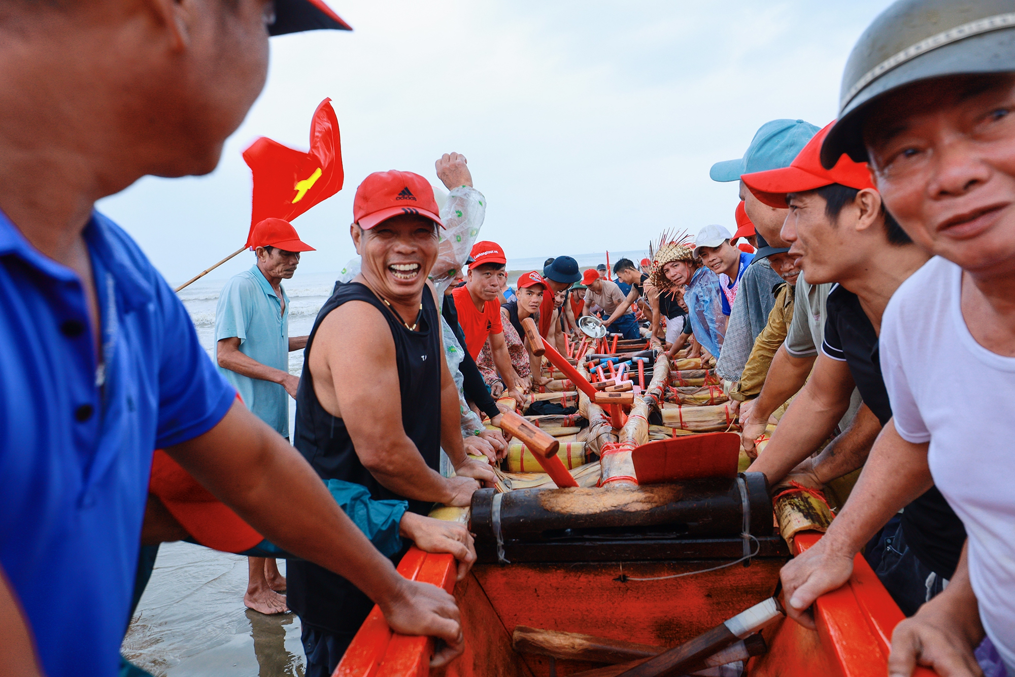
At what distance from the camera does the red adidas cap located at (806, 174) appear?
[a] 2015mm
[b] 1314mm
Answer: b
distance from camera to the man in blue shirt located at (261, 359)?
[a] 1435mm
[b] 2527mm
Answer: b
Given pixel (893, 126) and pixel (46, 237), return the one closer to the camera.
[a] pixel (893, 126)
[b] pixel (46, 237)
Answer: b
